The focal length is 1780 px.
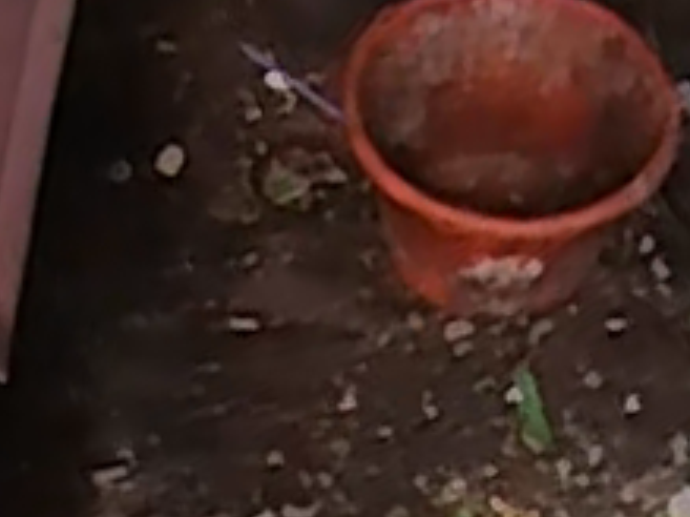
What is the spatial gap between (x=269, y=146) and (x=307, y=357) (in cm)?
23.9

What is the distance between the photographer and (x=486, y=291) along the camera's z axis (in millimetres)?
1465

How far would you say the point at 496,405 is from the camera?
1.51 m

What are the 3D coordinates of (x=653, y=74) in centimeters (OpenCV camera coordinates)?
(25.6, -15.3, 148.5)

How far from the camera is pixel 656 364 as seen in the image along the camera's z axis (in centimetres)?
153.7

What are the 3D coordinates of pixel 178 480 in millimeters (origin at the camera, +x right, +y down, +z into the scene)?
(-139, 185, 1483)

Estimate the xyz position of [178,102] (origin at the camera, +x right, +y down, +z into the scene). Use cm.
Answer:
(-15.6, -14.5, 165.7)

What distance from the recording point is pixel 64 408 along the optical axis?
59.66 inches

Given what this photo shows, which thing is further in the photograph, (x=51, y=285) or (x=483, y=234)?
(x=51, y=285)

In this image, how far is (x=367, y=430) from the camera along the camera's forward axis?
4.914 ft

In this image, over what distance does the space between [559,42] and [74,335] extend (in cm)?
49.2

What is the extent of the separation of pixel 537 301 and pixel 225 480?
0.31 meters

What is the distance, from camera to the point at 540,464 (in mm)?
1480

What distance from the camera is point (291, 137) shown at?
1.68 metres

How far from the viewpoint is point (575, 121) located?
156.7 centimetres

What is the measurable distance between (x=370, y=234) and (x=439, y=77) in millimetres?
151

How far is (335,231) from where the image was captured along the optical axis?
158.2 cm

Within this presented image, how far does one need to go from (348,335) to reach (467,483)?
0.17 meters

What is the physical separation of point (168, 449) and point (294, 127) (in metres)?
0.35
